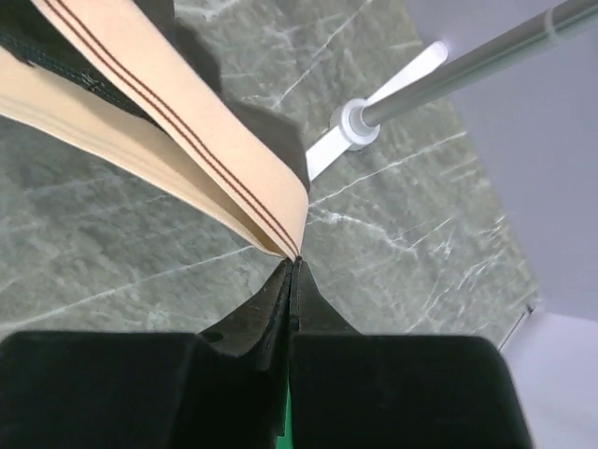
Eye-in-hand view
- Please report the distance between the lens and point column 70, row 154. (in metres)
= 0.327
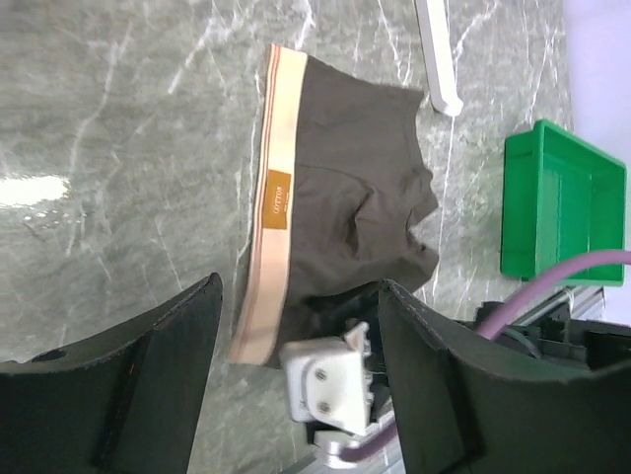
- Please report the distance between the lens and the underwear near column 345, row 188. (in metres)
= 0.424
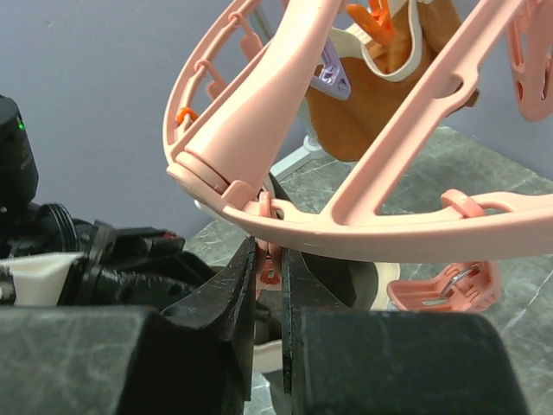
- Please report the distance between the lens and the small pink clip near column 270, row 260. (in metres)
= 0.146
